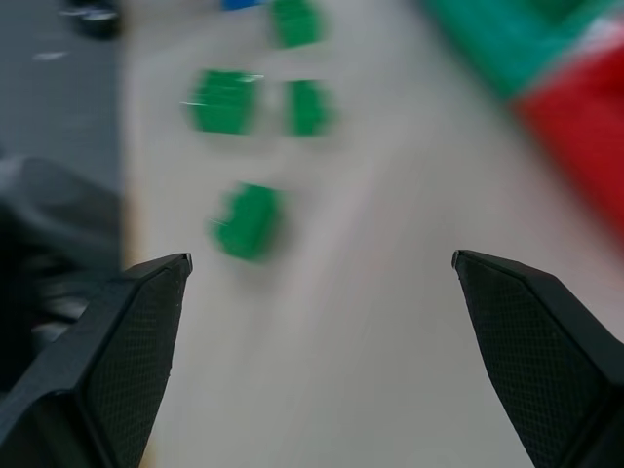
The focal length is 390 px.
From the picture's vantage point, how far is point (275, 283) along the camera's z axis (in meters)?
0.178

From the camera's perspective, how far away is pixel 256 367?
0.155 meters

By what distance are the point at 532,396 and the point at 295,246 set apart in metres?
0.129

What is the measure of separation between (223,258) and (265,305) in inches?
1.29

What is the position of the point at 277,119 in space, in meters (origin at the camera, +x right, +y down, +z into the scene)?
(-0.018, -0.070, 0.237)

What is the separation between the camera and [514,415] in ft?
0.247

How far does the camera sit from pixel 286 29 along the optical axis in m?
0.266

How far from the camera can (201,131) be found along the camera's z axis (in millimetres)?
234

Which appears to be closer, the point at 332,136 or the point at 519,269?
the point at 519,269

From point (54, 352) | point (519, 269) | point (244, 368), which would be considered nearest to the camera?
point (54, 352)

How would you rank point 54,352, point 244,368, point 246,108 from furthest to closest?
point 246,108 → point 244,368 → point 54,352

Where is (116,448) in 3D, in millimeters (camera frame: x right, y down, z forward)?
(-31, 35, 62)

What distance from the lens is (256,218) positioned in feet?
0.592

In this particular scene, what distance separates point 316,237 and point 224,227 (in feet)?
0.146

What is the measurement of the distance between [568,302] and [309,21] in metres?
0.256

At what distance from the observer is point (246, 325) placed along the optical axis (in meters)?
0.166

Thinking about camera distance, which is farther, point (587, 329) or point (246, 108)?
point (246, 108)

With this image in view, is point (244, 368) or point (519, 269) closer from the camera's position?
point (519, 269)

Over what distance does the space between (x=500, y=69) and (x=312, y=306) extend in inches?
6.48

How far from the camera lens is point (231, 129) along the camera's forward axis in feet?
0.745

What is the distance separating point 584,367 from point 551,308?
0.037 feet

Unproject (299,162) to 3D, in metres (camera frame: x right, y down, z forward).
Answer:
(-0.004, -0.040, 0.217)

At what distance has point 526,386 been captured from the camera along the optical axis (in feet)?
0.235
